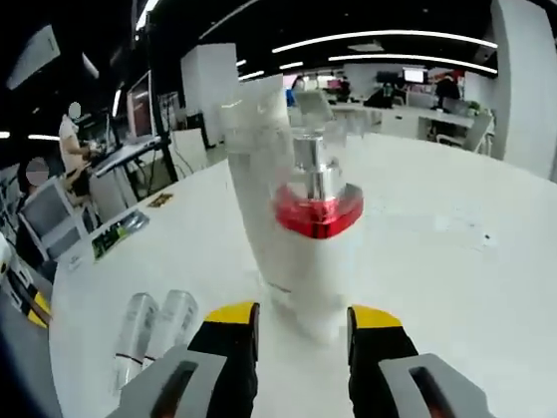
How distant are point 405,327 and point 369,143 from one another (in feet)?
2.11

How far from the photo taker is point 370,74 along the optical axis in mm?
4020

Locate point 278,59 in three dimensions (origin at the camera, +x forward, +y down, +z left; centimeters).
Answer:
(468.2, -404.2, 12.9)

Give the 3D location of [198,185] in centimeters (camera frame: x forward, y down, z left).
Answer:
(51.1, -6.0, 20.5)

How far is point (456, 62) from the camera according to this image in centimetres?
258.5

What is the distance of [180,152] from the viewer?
1.80 metres

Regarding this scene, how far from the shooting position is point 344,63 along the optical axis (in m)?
4.21

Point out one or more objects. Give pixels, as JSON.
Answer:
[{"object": "white table", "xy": [490, 288]}]

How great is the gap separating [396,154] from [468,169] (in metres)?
0.23

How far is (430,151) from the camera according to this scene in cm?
54.3

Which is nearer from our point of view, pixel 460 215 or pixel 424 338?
pixel 424 338

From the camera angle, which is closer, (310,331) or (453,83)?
(310,331)

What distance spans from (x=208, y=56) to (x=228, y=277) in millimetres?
4863

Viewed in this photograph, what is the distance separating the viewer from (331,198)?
0.09m

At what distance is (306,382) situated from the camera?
0.12 meters

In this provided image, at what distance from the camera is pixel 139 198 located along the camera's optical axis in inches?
54.84

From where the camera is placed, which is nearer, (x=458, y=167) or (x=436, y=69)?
(x=458, y=167)
